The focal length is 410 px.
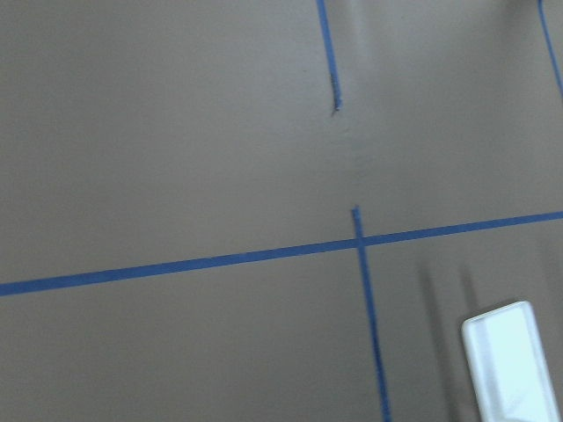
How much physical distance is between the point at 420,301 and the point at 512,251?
0.536ft

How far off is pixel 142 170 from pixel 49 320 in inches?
5.91

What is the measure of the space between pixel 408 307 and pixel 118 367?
30.4 centimetres

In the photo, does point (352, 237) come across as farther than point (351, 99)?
No

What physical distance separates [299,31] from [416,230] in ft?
0.895

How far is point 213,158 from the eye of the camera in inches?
16.28

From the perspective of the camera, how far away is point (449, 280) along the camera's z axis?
48.7cm

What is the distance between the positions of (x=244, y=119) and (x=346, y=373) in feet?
0.933

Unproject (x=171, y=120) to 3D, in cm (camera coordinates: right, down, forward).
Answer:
(-11.0, -9.2, 40.6)

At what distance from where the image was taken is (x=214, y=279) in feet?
1.281

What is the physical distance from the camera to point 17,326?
0.328 meters

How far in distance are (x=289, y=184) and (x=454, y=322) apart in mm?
253

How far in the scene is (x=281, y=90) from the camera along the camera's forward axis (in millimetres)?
457

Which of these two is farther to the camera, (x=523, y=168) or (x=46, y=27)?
(x=523, y=168)

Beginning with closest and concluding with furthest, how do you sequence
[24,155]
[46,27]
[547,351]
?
[24,155], [46,27], [547,351]

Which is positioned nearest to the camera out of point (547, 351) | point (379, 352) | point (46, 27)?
point (46, 27)

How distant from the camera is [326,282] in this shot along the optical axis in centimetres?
43.1

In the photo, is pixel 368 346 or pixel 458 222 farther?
pixel 458 222

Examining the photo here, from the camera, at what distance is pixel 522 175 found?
0.564 metres

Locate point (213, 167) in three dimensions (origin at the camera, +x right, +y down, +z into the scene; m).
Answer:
(-0.069, -0.046, 0.412)

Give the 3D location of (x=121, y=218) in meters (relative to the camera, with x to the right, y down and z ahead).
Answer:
(-0.145, 0.005, 0.372)

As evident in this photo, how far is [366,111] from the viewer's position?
49.2 centimetres

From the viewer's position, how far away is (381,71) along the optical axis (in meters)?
0.512
